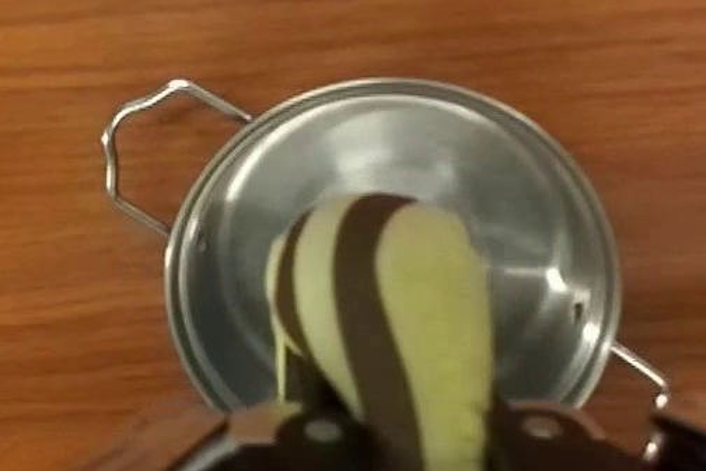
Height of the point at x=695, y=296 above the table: 0 millimeters.
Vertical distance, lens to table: 250 millimeters.
